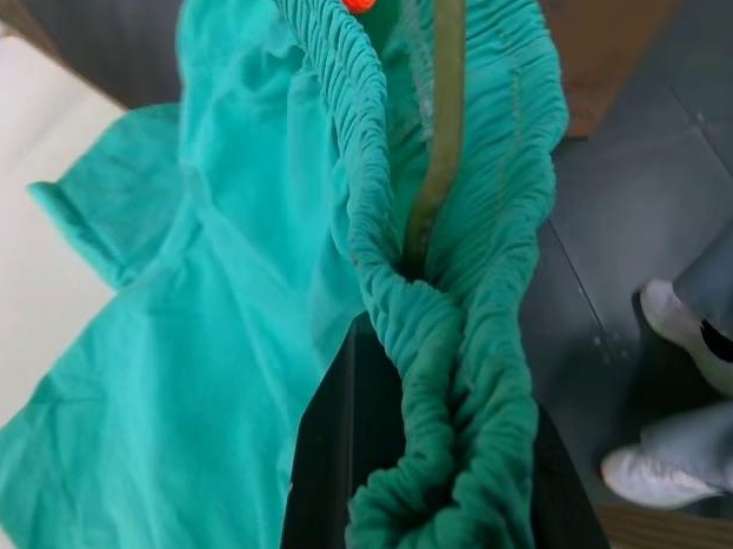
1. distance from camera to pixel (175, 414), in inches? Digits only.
7.9
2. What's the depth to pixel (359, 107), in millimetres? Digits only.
100
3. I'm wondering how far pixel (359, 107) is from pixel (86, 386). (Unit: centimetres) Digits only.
20.6
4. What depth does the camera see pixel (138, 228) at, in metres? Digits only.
0.250
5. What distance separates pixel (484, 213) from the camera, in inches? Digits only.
3.3
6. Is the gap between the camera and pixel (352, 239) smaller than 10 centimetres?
Yep
